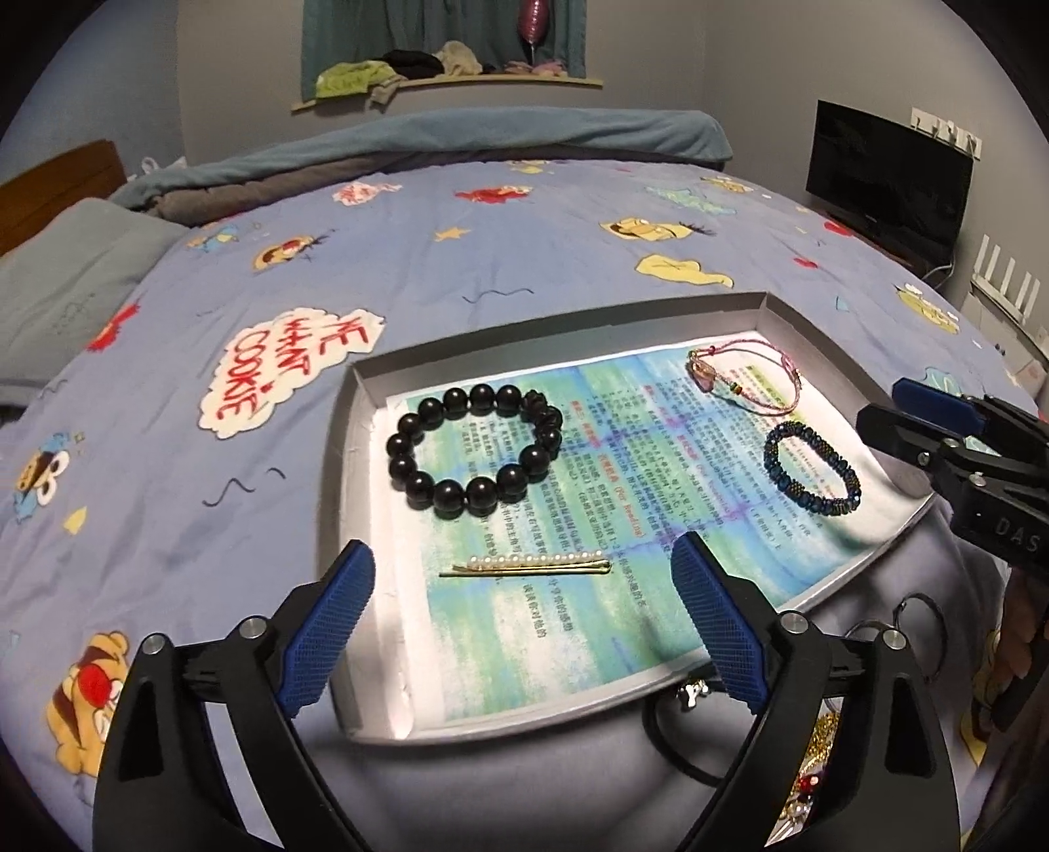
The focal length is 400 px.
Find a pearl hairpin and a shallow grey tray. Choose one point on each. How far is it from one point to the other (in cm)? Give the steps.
Pearl hairpin: at (524, 565), depth ≈ 15.7 cm
Shallow grey tray: at (368, 392), depth ≈ 22.1 cm
Offset across the image ≈ 11.8 cm
Depth offset = 22.1 − 15.7 = 6.4 cm
Distance = √(offset across the image² + depth offset²) = √(11.8² + 6.4²) = 13.4 cm
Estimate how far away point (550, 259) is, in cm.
36.7
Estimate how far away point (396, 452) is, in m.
0.192
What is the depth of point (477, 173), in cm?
71.9
